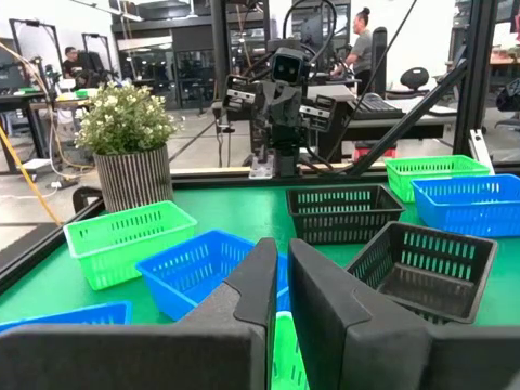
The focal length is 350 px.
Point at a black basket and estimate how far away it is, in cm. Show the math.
Position in the image: (340, 215)
Endpoints: (293, 218), (402, 211)
Size in the image = sqrt((402 - 293)**2 + (218 - 211)**2) = 109 px
Real size ~ 13.9 cm
Depth = focal length * real size / size in the image = 350 * 13.9 / 109 = 44.6 cm
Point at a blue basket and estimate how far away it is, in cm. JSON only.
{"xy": [485, 206], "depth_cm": 45.4}
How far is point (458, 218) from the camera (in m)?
0.464
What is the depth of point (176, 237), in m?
0.447
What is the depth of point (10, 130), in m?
4.104
